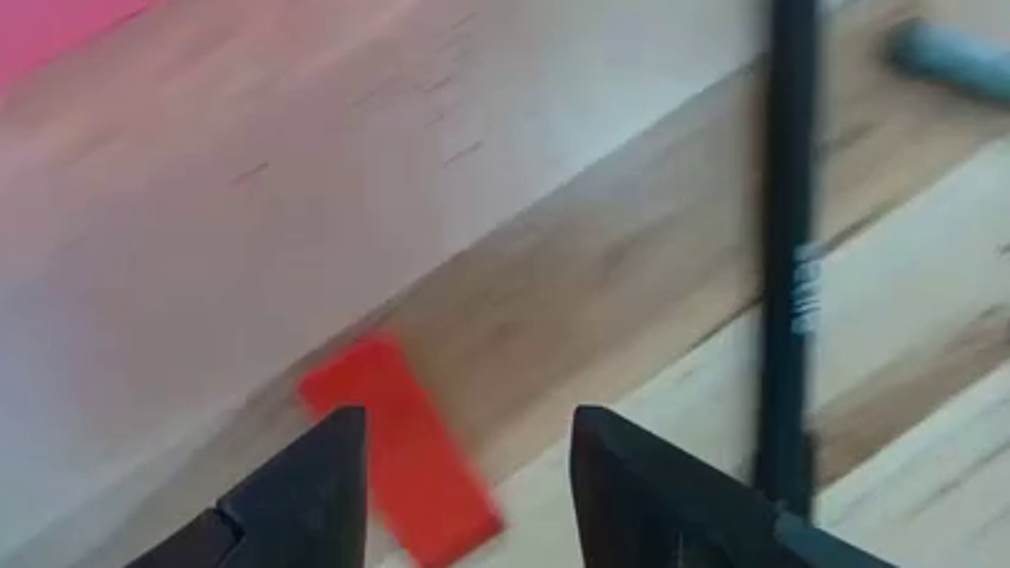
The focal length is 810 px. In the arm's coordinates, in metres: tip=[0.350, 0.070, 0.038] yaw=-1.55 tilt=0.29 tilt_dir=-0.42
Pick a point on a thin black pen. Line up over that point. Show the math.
Thin black pen: pixel (790, 226)
Where the gripper would land: (428, 381)
Gap right in the image ≈ 0.073 m
Gap up in the image ≈ 0.030 m
Image right, in the arm's axes = (cos(yaw), sin(yaw)) = (cos(-1.55), sin(-1.55)) = (0.021, -1.000)
Image up, in the arm's axes = (-sin(yaw), cos(yaw)) = (1.000, 0.021)
Move = gap right × image right + gap up × image up = 0.073 × (0.021, -1.000) + 0.030 × (1.000, 0.021) = (0.032, -0.072) m
Goal = tip + move = (0.350, 0.070) + (0.032, -0.072) = (0.382, -0.002) m
Length of the move = √(0.032² + (-0.072)²) = 0.079 m
Already lined up (within 0.02 m)? 0.079 ≥ 0.02, so no
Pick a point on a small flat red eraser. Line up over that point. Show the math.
Small flat red eraser: pixel (403, 452)
Where the gripper would land: (428, 381)
Gap right in the image ≈ -0.005 m
Gap up in the image ≈ -0.014 m
Image right, in the arm's axes = (cos(yaw), sin(yaw)) = (cos(-1.55), sin(-1.55)) = (0.021, -1.000)
Image up, in the arm's axes = (-sin(yaw), cos(yaw)) = (1.000, 0.021)
Move = gap right × image right + gap up × image up = -0.005 × (0.021, -1.000) + (-0.014) × (1.000, 0.021) = (-0.014, 0.005) m
Goal = tip + move = (0.350, 0.070) + (-0.014, 0.005) = (0.336, 0.075) m
Length of the move = √((-0.014)² + 0.005²) = 0.015 m
Already lined up (within 0.02 m)? 0.015 < 0.02, so yes
